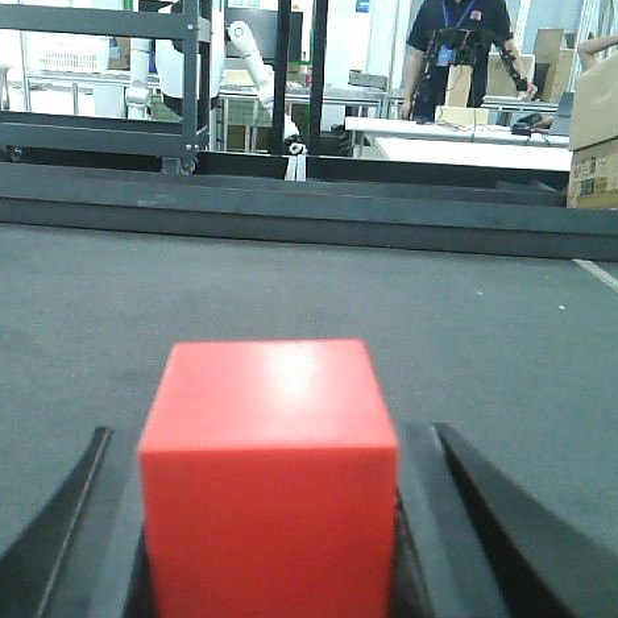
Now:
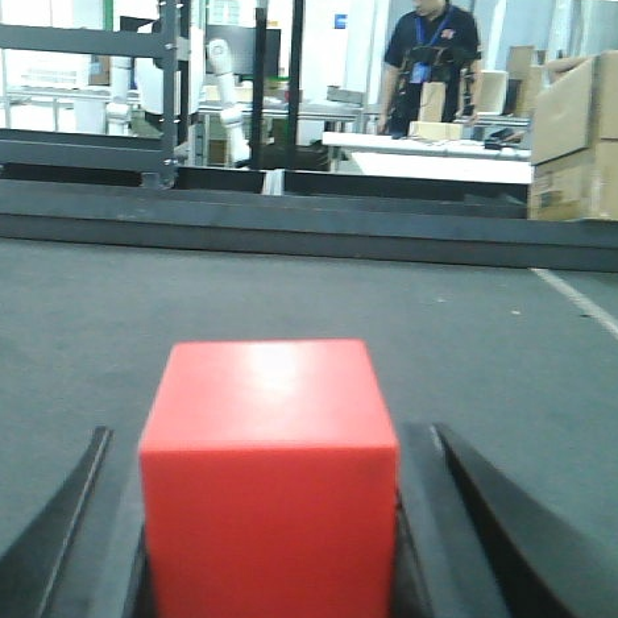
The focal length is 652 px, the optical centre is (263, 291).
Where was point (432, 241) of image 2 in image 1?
[468, 230]
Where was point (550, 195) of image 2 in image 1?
[592, 182]
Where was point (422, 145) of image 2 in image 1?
[448, 130]
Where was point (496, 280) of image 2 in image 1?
[536, 271]
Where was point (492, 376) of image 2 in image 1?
[540, 376]
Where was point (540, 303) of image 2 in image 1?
[586, 297]
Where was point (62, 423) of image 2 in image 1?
[81, 424]
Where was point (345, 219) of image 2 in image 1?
[376, 206]
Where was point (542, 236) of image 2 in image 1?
[586, 225]
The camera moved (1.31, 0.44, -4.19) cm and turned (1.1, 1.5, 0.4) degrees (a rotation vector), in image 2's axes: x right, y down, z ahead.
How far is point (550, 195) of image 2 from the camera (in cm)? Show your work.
Match in image 1: (592, 182)
Lens distortion: small
Corrected for the turn = (592, 182) rotated by (-1.1, -1.5, -0.4) degrees = (569, 194)
Disparity in x = 569 − 550 = 19 px
Pixels from centre = 569 − 263 = 306 px
Depth = (focal length × move right − pixels from centre × move ahead) / disparity = (652 × 1.31 − 306 × (-4.19)) / 19 = (854.12 − (-1282.14)) / 19 = 2136.26 / 19 = 112.4 cm
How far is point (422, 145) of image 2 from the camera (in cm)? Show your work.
Match in image 1: (448, 130)
Lens distortion: small
Corrected for the turn = (448, 130) rotated by (-1.1, -1.5, -0.4) degrees = (428, 143)
Disparity in x = 428 − 422 = 6 px, too small to triangulate
Depth ≈ 275.1 cm
